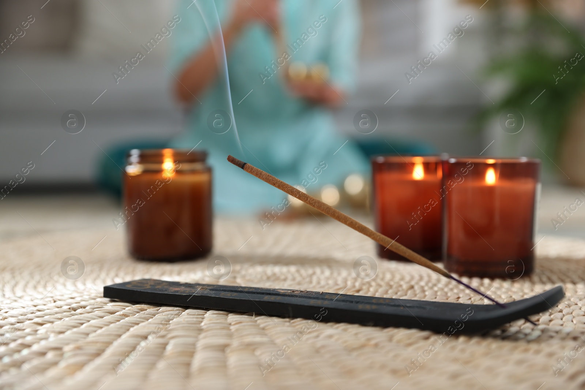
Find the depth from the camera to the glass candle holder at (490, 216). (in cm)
49.9
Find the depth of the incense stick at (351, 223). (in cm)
42.1
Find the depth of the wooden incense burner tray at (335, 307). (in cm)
40.5
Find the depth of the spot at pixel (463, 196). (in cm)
50.7
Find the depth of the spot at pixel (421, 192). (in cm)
56.9
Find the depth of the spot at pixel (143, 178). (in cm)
57.9
